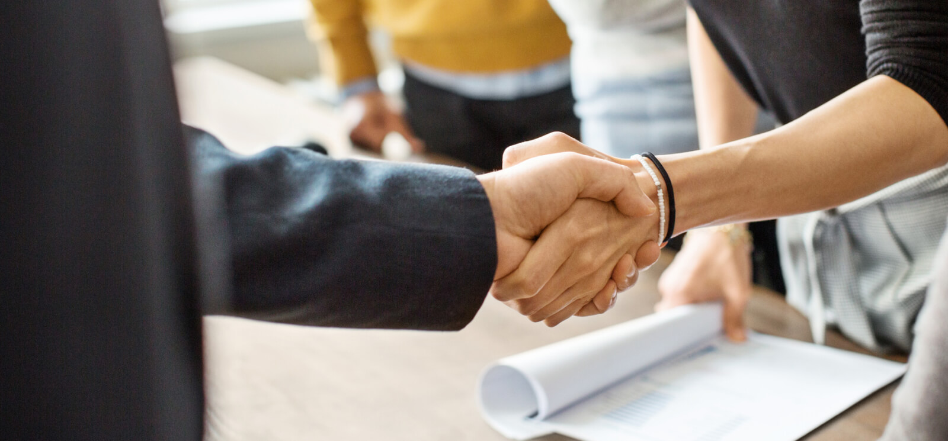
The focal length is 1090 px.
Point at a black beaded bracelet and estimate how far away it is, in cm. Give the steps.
Location: (666, 191)
Edges: (650, 151), (671, 238)
Apparent size = sqrt((671 - 650)**2 + (238 - 151)**2) = 89 px
True size ~ 6.0 cm
Depth = focal length * true size / apparent size = 1090 * 6.0 / 89 = 73.5 cm
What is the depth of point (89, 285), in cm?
49.7
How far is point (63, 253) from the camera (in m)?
0.49
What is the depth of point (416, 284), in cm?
66.2
